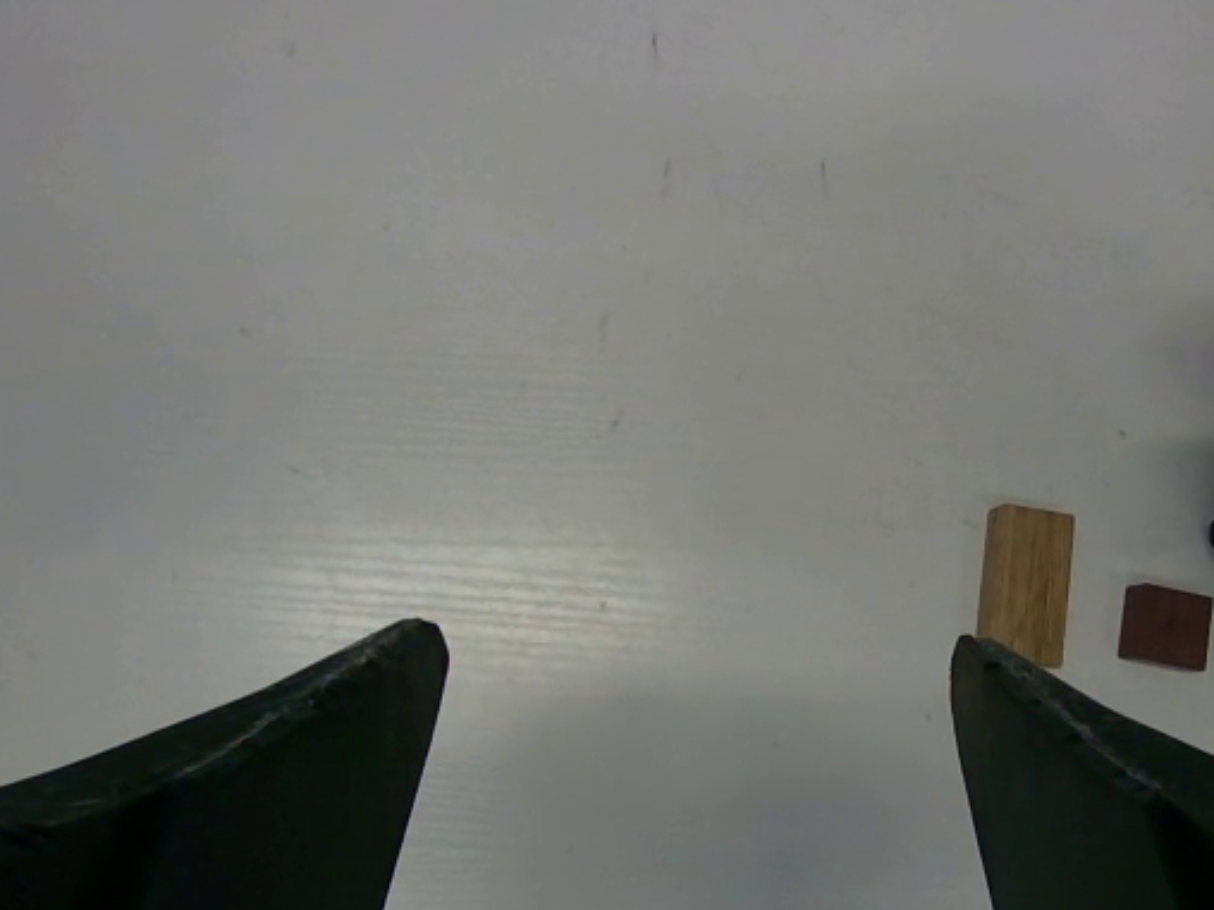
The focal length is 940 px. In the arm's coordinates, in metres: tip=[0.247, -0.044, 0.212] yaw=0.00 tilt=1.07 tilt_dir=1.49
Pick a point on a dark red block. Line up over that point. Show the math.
Dark red block: at (1167, 622)
Going straight down, the gripper lands at: (635, 687)
Error right in the image ~ 0.202 m
Error up in the image ~ 0.027 m
Image right, in the arm's axes = (cos(yaw), sin(yaw)) = (cos(0.00), sin(0.00)) = (1.000, 0.000)
Image up, in the arm's axes = (-sin(yaw), cos(yaw)) = (0.000, 1.000)
Move = error right * image right + error up * image up = 0.202 * (1.000, 0.000) + 0.027 * (0.000, 1.000) = (0.202, 0.027) m
Goal = tip + move = (0.247, -0.044) + (0.202, 0.027) = (0.449, -0.017) m
Distance to move = sqrt(0.202**2 + 0.027**2) = 0.204 m
Lined up before the move (within 0.02 m)? 0.204 >= 0.02, so no
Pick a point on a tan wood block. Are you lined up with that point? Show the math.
Tan wood block: at (1028, 543)
Going straight down, the gripper lands at: (635, 687)
Error right in the image ~ 0.146 m
Error up in the image ~ 0.056 m
Image right, in the arm's axes = (cos(yaw), sin(yaw)) = (cos(0.00), sin(0.00)) = (1.000, 0.000)
Image up, in the arm's axes = (-sin(yaw), cos(yaw)) = (0.000, 1.000)
Move = error right * image right + error up * image up = 0.146 * (1.000, 0.000) + 0.056 * (0.000, 1.000) = (0.146, 0.056) m
Goal = tip + move = (0.247, -0.044) + (0.146, 0.056) = (0.393, 0.012) m
Distance to move = sqrt(0.146**2 + 0.056**2) = 0.156 m
Lined up (within 0.02 m)? 0.156 >= 0.02, so no
